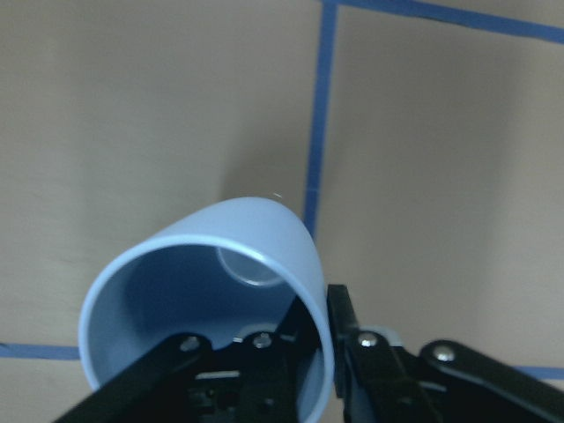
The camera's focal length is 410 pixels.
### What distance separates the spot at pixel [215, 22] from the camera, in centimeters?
22.8 centimeters

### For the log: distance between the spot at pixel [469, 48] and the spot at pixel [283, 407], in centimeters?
26.0 centimeters

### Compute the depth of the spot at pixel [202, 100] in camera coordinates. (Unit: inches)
9.3 inches

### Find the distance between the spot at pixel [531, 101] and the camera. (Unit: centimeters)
28.2 centimeters

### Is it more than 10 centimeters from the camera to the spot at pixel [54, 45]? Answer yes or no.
yes

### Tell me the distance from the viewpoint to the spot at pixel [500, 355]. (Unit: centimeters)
32.1 centimeters

